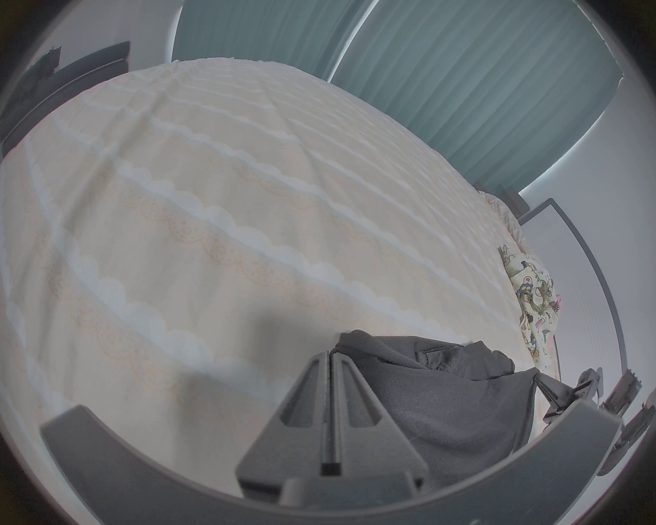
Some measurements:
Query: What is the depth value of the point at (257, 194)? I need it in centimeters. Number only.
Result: 13.3
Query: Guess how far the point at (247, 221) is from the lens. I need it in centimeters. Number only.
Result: 11.8
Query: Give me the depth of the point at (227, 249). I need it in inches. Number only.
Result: 4.0
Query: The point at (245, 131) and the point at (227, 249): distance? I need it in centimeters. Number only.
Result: 16.1
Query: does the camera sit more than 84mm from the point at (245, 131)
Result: Yes
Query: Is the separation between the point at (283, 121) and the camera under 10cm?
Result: No
